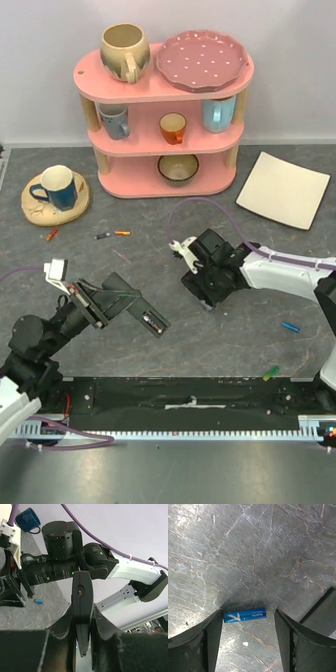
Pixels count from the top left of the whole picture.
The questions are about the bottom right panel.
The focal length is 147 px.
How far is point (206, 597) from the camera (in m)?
0.143
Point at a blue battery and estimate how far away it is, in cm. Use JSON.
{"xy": [244, 615], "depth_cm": 14.4}
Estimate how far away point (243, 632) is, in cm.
16.5
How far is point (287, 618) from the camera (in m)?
0.114
